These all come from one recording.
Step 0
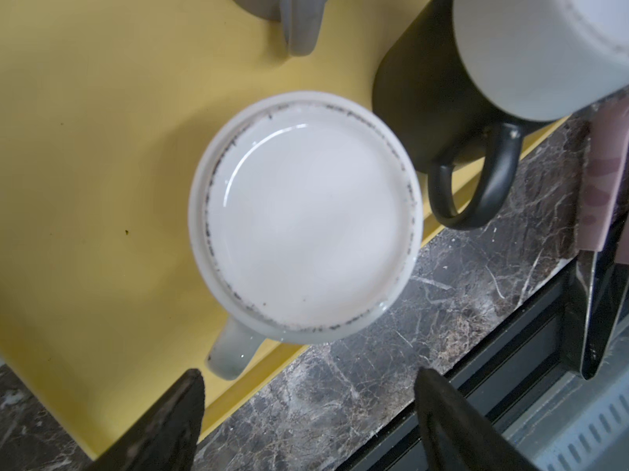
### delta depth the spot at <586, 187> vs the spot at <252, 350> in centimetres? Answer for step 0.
Approx. 9.3cm.

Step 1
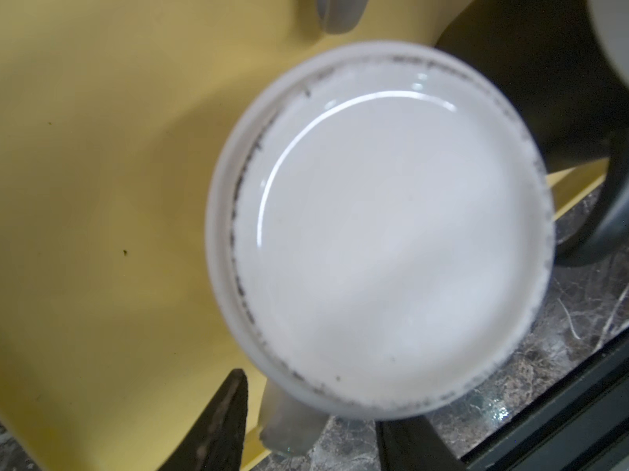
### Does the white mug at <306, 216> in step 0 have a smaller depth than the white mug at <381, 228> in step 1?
No.

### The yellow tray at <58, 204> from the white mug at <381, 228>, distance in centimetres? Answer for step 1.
Approx. 15.2cm.

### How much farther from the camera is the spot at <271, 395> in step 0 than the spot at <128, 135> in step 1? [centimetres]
4.5cm.

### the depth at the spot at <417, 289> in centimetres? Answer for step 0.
Approx. 18.3cm.

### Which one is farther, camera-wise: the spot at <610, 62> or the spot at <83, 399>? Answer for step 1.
The spot at <83, 399>.

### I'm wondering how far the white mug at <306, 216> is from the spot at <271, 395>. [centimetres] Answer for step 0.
Approx. 13.4cm.

